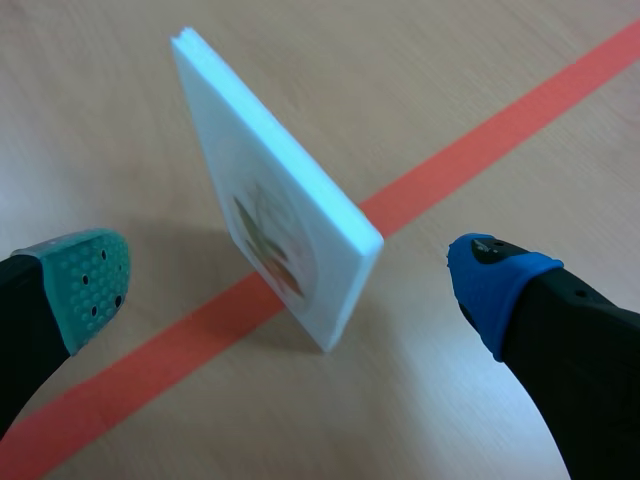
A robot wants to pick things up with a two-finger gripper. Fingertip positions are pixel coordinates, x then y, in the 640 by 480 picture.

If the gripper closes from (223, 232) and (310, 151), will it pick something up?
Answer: Yes

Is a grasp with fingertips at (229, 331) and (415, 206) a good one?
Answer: Yes

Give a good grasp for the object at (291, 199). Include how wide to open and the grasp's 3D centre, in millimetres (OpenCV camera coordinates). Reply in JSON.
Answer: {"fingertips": [[225, 235], [326, 171]], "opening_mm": 32, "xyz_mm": [-12, -9, 101]}

